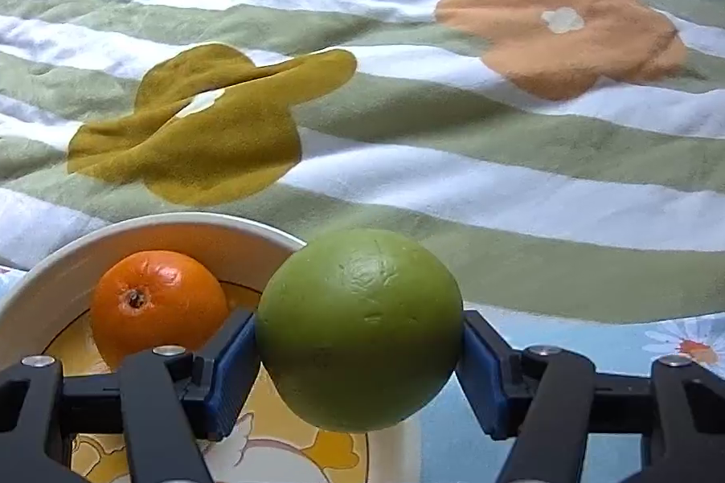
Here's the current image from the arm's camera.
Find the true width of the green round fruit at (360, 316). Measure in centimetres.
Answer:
4.4 centimetres
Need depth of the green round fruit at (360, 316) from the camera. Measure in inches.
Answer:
4.6 inches
